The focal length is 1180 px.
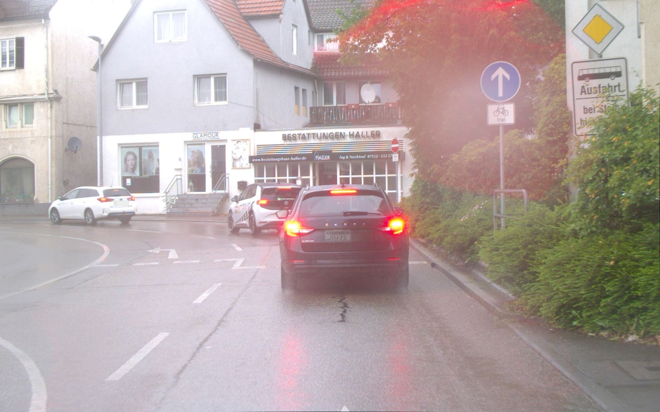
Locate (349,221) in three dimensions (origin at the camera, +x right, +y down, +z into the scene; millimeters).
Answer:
(282, 259, 15156)

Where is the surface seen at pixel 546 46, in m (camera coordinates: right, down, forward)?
(5.79, -4.10, 31.21)

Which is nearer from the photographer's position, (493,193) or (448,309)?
(448,309)

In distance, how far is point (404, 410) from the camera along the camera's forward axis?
8.06 meters

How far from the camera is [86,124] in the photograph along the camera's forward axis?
187ft

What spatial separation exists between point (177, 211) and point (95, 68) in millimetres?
10040

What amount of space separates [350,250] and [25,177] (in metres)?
43.9

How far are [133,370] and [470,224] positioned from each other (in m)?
10.3

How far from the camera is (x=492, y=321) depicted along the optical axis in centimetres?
1268

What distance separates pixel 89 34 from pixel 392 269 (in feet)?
147

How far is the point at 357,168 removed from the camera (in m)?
54.6

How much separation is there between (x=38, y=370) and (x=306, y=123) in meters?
47.3

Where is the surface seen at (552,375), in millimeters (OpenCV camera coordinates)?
(1834, 1407, 9625)

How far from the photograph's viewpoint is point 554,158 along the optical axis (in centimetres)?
2171

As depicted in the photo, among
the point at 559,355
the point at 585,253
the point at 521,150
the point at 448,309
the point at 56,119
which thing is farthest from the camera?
the point at 56,119

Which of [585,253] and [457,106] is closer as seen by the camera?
[585,253]

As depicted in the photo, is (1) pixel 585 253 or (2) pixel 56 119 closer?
(1) pixel 585 253

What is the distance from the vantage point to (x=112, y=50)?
60.3 meters

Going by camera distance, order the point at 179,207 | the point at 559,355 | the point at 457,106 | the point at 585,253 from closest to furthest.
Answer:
1. the point at 559,355
2. the point at 585,253
3. the point at 457,106
4. the point at 179,207

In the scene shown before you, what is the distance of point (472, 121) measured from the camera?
24734 mm

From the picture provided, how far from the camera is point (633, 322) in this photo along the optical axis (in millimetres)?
10949

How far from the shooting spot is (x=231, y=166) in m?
56.2

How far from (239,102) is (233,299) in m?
36.7
